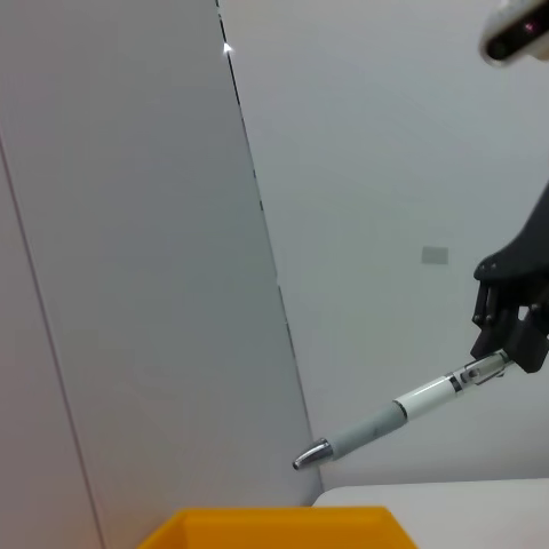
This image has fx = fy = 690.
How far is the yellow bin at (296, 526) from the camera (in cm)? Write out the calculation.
Actual span: about 19.3 cm
Edges: (159, 528), (402, 528)
Span in pixels = 402 - 159 = 243 px
Distance = focal length * actual span / span in pixels = 690 * 19.3 / 243 = 54.8 cm
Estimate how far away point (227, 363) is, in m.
0.725
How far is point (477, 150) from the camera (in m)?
0.786
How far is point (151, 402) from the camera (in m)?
0.594
